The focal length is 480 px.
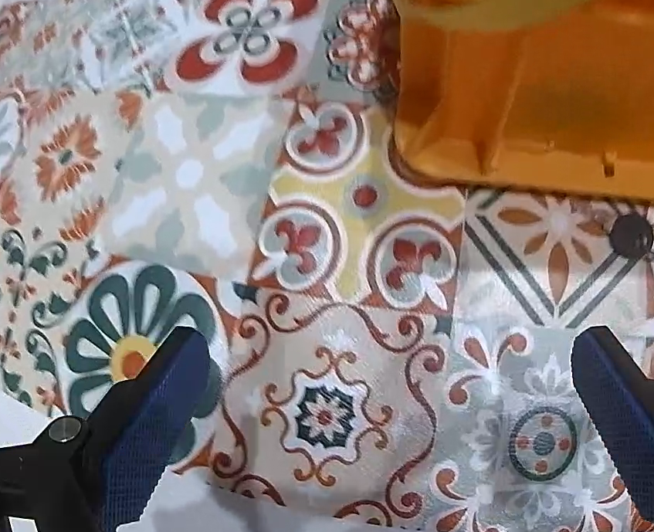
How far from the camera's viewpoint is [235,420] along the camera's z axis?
0.198 m

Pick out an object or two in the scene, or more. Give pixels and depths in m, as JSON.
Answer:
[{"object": "orange plastic crate", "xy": [651, 78], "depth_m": 0.125}]

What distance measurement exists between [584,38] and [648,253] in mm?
124

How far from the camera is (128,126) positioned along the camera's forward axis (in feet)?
0.831

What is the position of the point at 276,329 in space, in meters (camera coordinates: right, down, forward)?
(-0.022, 0.028, 0.207)

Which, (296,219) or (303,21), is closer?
(296,219)

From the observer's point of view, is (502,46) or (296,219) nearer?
(502,46)

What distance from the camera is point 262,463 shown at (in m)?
0.191

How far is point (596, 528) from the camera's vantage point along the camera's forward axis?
16.0cm

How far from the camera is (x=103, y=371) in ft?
0.698

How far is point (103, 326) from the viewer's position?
219 millimetres

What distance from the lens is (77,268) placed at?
0.232m

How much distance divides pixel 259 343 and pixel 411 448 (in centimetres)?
7.8

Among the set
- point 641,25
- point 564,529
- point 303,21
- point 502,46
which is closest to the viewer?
point 641,25

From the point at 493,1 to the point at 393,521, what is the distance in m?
0.190

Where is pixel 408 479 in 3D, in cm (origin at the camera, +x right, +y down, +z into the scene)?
(3.1, 8.9, 18.1)

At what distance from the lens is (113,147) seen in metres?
0.251

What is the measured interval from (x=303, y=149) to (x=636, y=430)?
7.65 inches
